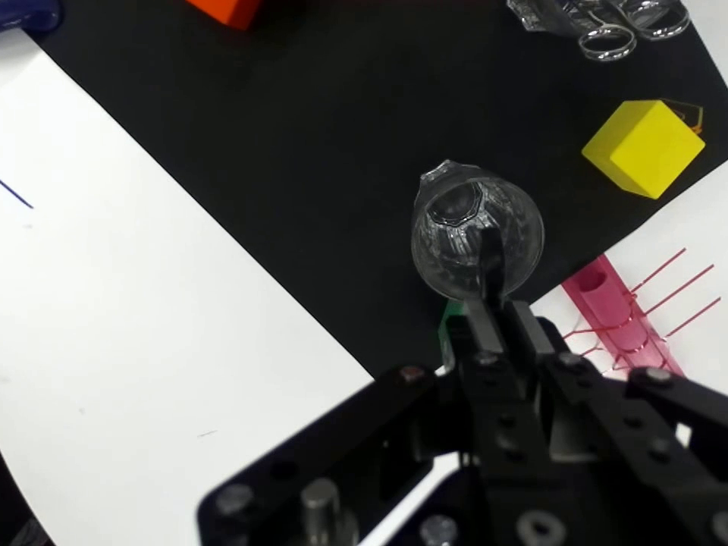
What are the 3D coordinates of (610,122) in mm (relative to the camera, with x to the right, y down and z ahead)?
(186, -114, 381)

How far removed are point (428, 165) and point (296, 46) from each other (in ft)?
0.429

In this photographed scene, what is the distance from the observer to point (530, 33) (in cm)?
37.1

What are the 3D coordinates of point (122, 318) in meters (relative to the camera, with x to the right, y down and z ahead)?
(-0.208, 0.040, 0.464)

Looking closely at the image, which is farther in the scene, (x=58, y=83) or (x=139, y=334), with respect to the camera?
(x=139, y=334)

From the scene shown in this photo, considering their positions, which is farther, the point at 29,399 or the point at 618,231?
the point at 29,399

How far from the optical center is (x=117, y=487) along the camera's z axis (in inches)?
20.97

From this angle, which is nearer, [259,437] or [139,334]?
[139,334]

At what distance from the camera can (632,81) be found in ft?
1.247

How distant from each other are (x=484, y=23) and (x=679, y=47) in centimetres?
14.7

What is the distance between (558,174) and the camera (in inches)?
15.98

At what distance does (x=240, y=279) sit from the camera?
1.468ft

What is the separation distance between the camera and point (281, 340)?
46.8 centimetres

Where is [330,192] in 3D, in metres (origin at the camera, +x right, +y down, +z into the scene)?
(-0.026, -0.064, 0.417)

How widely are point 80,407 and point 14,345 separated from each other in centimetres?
7.8

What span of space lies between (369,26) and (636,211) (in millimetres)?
258

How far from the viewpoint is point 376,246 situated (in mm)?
433

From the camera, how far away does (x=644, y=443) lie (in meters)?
0.087

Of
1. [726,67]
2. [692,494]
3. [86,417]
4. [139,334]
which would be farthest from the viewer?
[86,417]

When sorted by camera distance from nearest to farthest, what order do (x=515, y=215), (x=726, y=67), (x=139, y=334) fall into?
(x=515, y=215)
(x=726, y=67)
(x=139, y=334)

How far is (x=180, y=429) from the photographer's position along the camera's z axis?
0.505 metres

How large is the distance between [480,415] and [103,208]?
0.410m

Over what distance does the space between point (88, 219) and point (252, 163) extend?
0.468 ft
